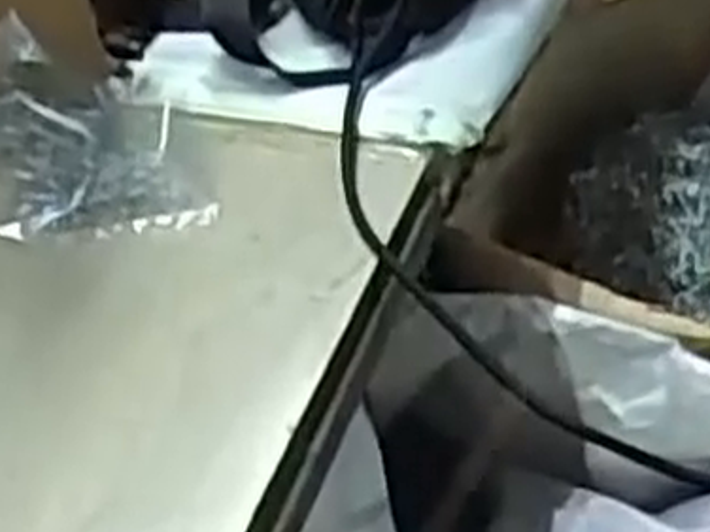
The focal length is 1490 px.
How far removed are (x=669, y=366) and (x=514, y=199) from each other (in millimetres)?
334

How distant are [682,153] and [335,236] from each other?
43.9 centimetres

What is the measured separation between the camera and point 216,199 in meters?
0.690

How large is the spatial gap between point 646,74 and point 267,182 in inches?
16.70

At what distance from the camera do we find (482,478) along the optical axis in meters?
0.856

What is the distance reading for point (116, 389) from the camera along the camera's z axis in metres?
0.593

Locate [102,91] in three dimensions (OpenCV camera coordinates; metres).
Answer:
(-0.119, -0.083, 0.719)

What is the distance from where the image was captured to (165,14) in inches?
32.34

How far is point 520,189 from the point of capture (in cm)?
105.8

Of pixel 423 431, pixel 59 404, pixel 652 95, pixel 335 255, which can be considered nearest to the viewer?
pixel 59 404

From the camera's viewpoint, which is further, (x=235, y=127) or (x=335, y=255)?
(x=235, y=127)

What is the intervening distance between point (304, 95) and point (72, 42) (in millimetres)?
121

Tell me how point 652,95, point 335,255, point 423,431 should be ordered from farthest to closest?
point 652,95 → point 423,431 → point 335,255

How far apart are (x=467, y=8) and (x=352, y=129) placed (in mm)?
136

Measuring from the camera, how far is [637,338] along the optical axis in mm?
755

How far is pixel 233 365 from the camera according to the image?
608 millimetres

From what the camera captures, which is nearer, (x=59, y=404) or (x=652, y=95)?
(x=59, y=404)

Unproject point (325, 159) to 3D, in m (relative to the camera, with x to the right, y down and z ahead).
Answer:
(-0.014, -0.051, 0.718)

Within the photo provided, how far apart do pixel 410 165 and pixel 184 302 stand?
13.9 centimetres

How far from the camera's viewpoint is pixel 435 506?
2.789 ft

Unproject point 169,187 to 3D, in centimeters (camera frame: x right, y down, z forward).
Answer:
(-8.5, -3.6, 69.4)

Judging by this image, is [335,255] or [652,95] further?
[652,95]

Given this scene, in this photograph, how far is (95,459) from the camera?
55.5cm
